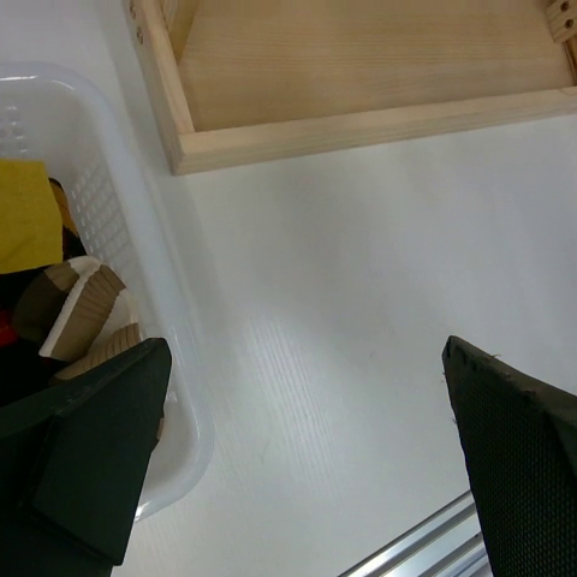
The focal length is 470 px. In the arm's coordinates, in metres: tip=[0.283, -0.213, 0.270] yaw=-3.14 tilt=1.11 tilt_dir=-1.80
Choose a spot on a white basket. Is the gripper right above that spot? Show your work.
White basket: at (7, 111)
Going straight down, the gripper lands at: (202, 363)
Error right in the image ≈ -0.120 m
Error up in the image ≈ 0.146 m
Image right, in the arm's axes = (cos(yaw), sin(yaw)) = (cos(-3.14), sin(-3.14)) = (-1.000, -0.002)
Image up, in the arm's axes = (-sin(yaw), cos(yaw)) = (0.002, -1.000)
Move = error right × image right + error up × image up = -0.120 × (-1.000, -0.002) + 0.146 × (0.002, -1.000) = (0.120, -0.146) m
Goal = tip + move = (0.283, -0.213) + (0.120, -0.146) = (0.403, -0.359) m
Length of the move = √(0.120² + (-0.146)²) = 0.189 m
Lined up (within 0.02 m)? 0.189 ≥ 0.02, so no
